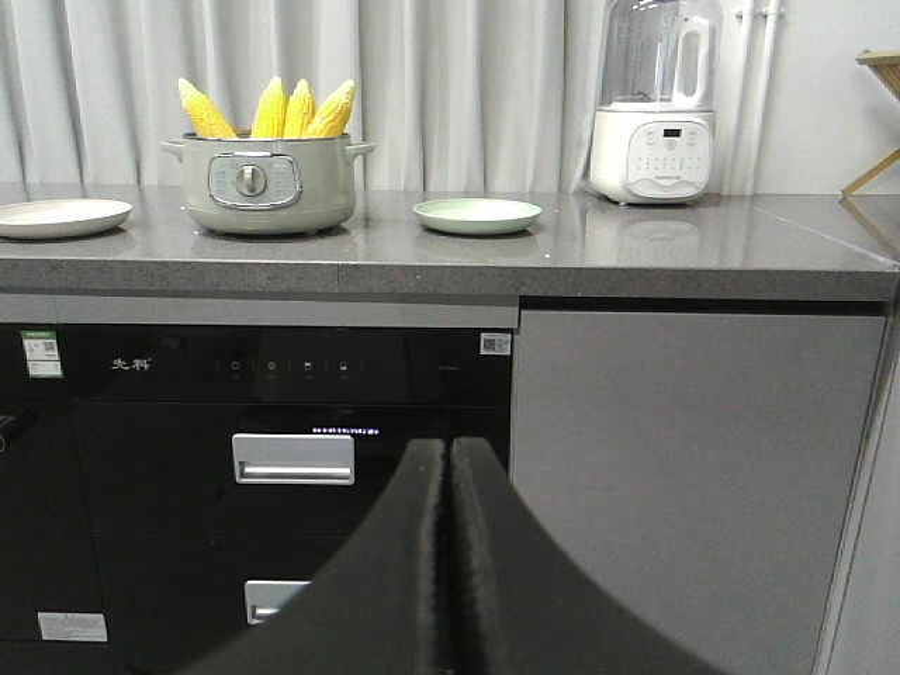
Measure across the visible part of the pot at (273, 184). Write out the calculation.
Actual span ≈ 23.1 cm
Endpoints: (184, 184), (353, 184)
Apparent span = 353 - 184 = 169 px
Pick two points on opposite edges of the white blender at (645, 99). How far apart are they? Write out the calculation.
Actual span ≈ 20.8 cm
Endpoints: (601, 97), (711, 104)
Apparent span = √((711 - 601)² + (104 - 97)²) = 110 px
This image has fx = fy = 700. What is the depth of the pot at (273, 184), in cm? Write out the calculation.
Distance = focal length · actual span / apparent span = 700 · 23.1 / 169 = 95.7 cm
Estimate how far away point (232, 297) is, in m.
0.880
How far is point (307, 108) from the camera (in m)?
1.085
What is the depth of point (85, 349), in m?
0.909
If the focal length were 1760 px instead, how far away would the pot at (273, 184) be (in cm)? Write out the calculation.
Distance = focal length · actual span / apparent span = 1760 · 23.1 / 169 = 240.6 cm
